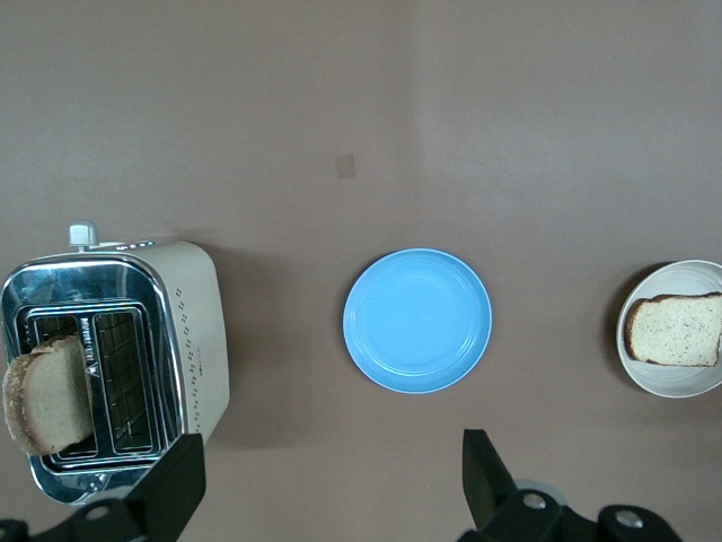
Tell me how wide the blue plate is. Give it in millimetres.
Just about 198 mm.
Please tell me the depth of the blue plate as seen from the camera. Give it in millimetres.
Depth: 594 mm.
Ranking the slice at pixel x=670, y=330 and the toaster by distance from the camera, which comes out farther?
The slice sits farther back.
